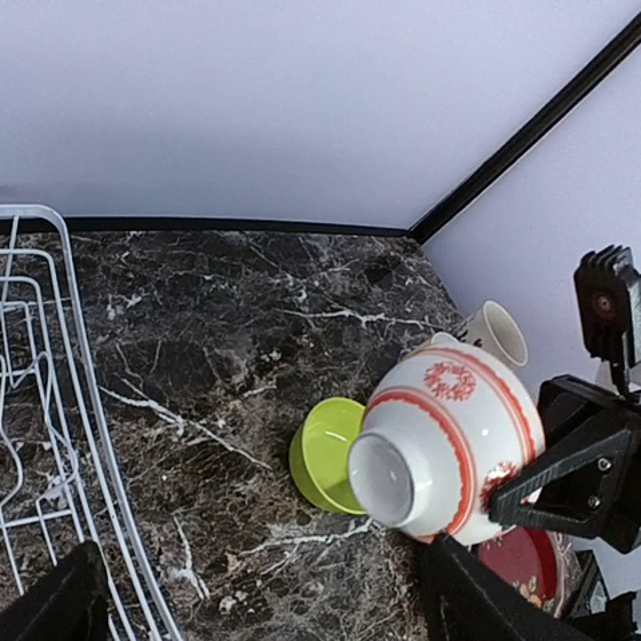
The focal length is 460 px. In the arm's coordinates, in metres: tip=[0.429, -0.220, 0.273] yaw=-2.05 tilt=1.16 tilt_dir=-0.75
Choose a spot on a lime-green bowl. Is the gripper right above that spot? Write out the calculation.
Lime-green bowl: at (322, 441)
Where the gripper would land: (77, 594)
Offset right in the image ≈ 0.211 m
Offset up in the image ≈ 0.162 m
Image right, in the arm's axes = (cos(yaw), sin(yaw)) = (cos(-2.05), sin(-2.05)) = (-0.461, -0.887)
Image up, in the arm's axes = (-sin(yaw), cos(yaw)) = (0.887, -0.461)
Move = offset right * image right + offset up * image up = 0.211 * (-0.461, -0.887) + 0.162 * (0.887, -0.461) = (0.046, -0.262) m
New position = tip + move = (0.429, -0.220) + (0.046, -0.262) = (0.475, -0.482) m
Distance to move = sqrt(0.046^2 + (-0.262)^2) = 0.266 m
Lined up (within 0.02 m)? 0.266 >= 0.02, so no
